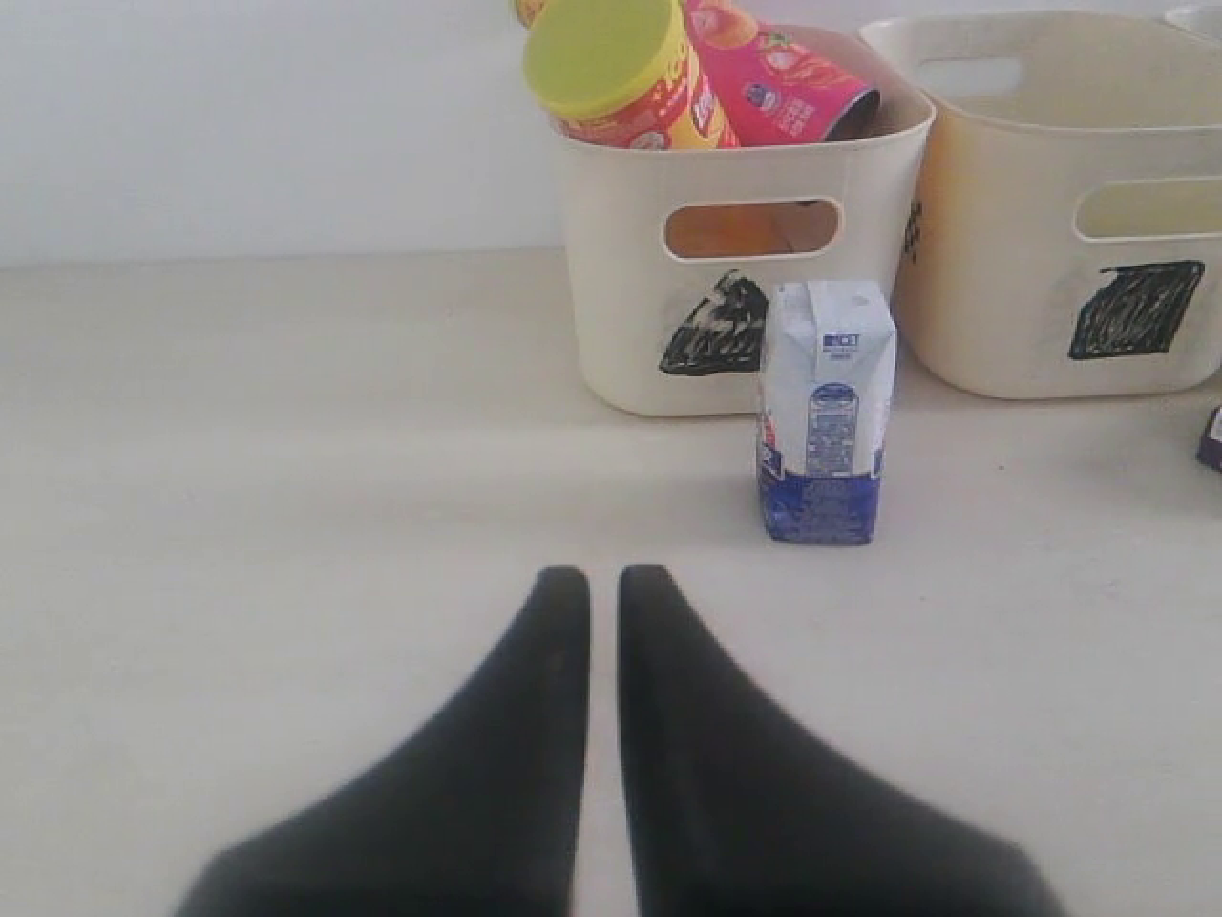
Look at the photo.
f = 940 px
How much jaw opening does the white carton require? I need it in centimeters.
Answer: 4.9 centimeters
How long is the white carton, measured along its longest visible side? I need it in centimeters.
Answer: 10.8 centimeters
